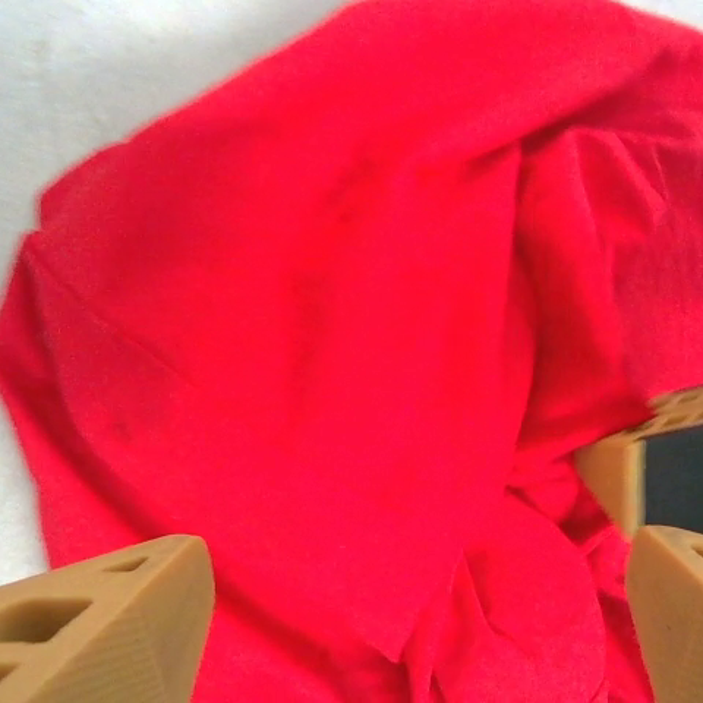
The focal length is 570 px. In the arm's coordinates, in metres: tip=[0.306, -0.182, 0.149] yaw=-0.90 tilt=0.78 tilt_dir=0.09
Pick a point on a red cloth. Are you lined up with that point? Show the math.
Red cloth: pixel (320, 325)
Where the gripper would land if it went straight down: (256, 499)
Gap right in the picture ≈ 0.019 m
Gap up in the picture ≈ 0.061 m
Picture right, in the arm's axes = (cos(yaw), sin(yaw)) = (cos(-0.90), sin(-0.90)) = (0.622, -0.783)
Picture up, in the arm's axes = (-sin(yaw), cos(yaw)) = (0.783, 0.622)
Move = gap right · picture right + gap up · picture up = 0.019 · (0.622, -0.783) + 0.061 · (0.783, 0.622) = (0.060, 0.023) m
New position = tip + move = (0.306, -0.182) + (0.060, 0.023) = (0.366, -0.159) m
Distance to move = √(0.060² + 0.023²) = 0.064 m
Lined up (within 0.02 m)? 0.064 ≥ 0.02, so no
